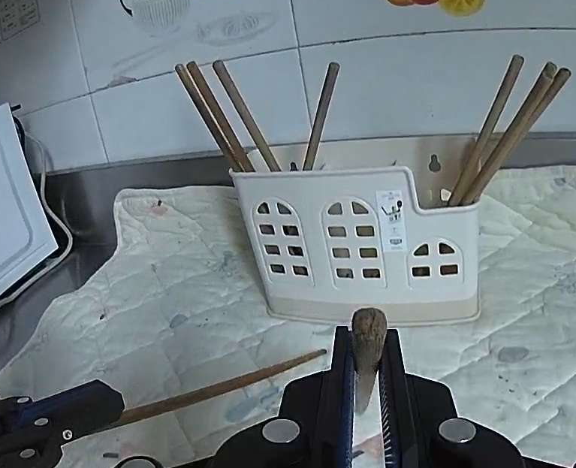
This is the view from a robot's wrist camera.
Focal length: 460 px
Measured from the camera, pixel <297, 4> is 0.45 meters away.
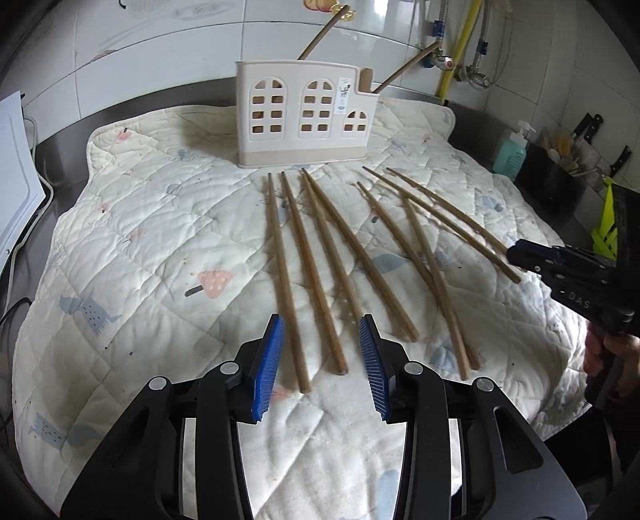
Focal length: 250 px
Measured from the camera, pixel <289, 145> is 0.29 meters away.
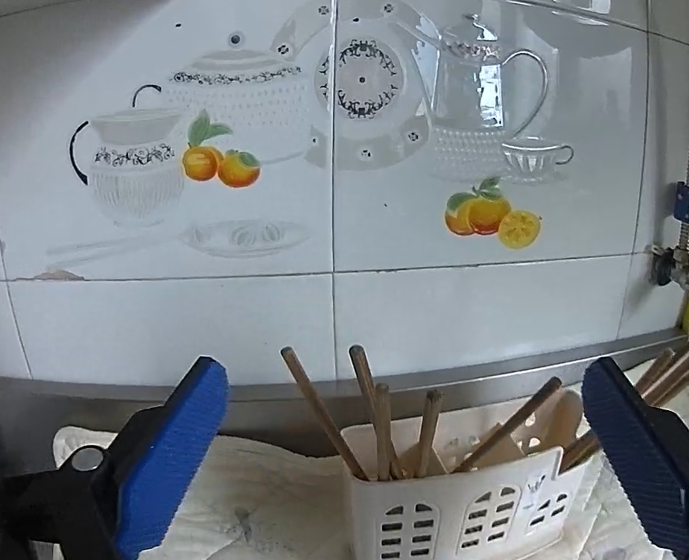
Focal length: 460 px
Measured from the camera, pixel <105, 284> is 0.38 meters away.
